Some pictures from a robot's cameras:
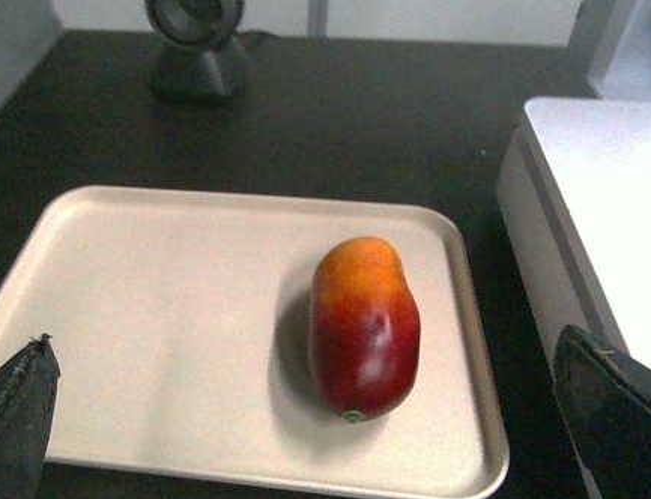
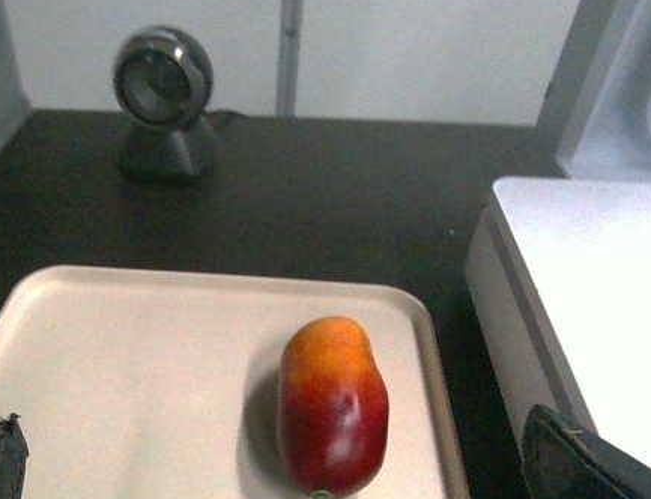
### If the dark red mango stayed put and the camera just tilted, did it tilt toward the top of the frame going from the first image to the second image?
yes

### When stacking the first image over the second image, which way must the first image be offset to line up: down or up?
down

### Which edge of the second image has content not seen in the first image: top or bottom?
top

